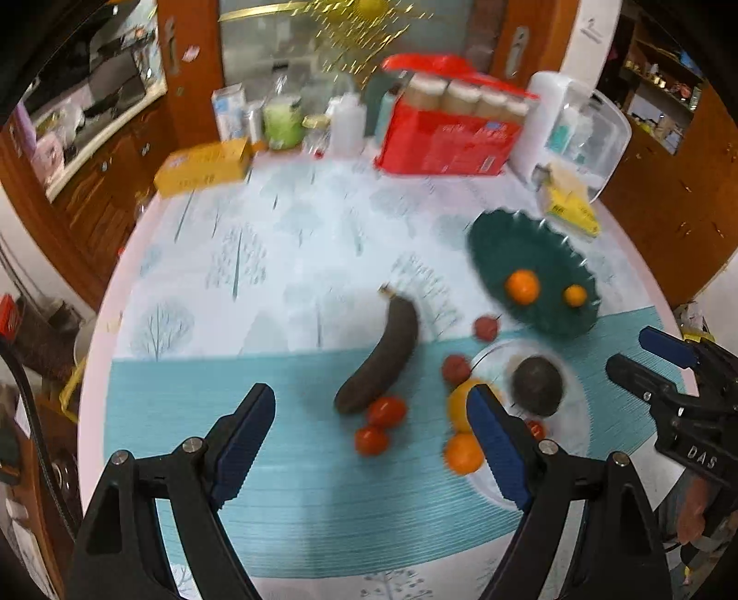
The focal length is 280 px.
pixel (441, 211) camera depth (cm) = 43
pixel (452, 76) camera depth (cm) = 31
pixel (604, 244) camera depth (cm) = 46
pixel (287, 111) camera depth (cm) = 40
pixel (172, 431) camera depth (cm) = 22
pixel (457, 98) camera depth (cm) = 34
